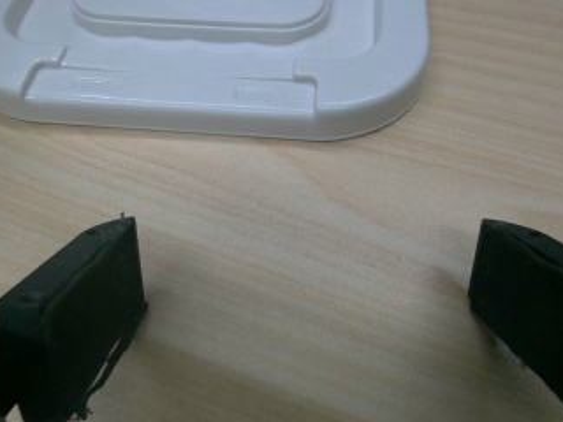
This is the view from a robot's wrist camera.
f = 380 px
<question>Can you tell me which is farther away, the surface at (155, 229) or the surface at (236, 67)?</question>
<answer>The surface at (236, 67)</answer>
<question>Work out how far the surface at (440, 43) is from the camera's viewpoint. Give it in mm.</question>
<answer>148 millimeters</answer>
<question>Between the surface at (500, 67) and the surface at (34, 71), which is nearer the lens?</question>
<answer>The surface at (34, 71)</answer>
